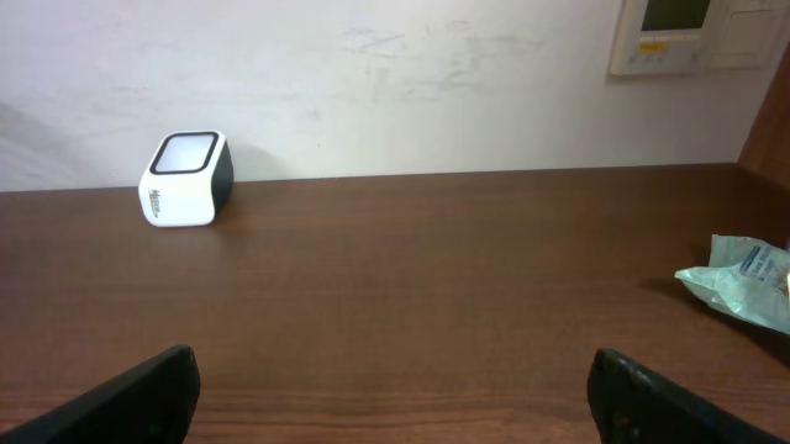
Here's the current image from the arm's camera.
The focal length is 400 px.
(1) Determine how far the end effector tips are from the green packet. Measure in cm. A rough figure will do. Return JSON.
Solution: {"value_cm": 37}
